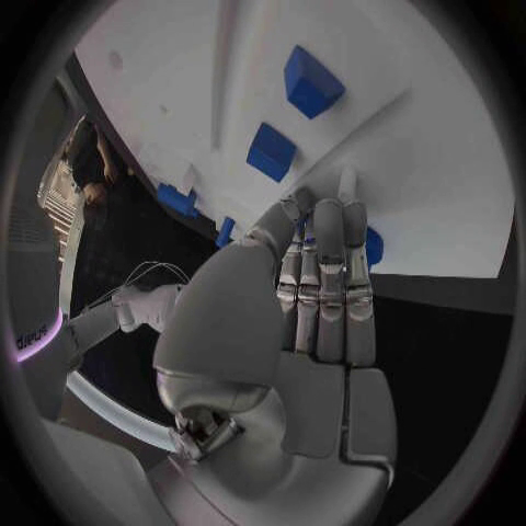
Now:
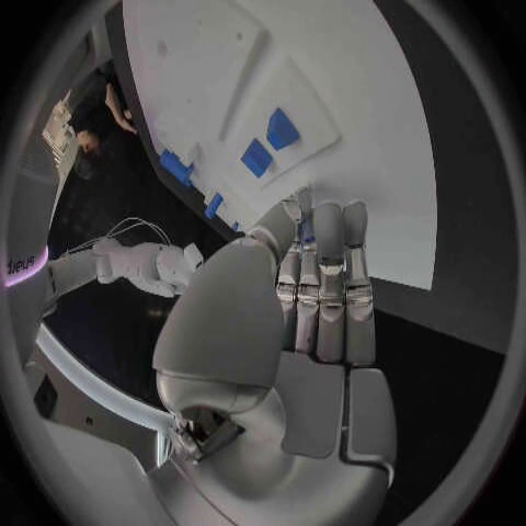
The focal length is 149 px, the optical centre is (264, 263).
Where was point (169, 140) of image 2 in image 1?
[161, 172]
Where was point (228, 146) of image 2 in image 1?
[227, 152]
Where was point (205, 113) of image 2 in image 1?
[186, 116]
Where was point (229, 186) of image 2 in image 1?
[240, 204]
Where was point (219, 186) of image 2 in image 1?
[228, 208]
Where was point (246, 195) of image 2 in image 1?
[262, 210]
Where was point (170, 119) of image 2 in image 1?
[152, 145]
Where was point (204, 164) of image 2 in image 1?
[205, 186]
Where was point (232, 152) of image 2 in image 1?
[234, 157]
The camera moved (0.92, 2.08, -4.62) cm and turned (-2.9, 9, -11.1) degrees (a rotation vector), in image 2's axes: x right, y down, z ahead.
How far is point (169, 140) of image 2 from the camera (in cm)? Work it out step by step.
Same point in image 1: (161, 172)
Lens distortion: too large to triangulate
Estimated depth ≈ 16.8 cm
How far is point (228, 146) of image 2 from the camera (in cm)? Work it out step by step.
Same point in image 1: (227, 152)
Lens distortion: too large to triangulate
Estimated depth ≈ 14.3 cm
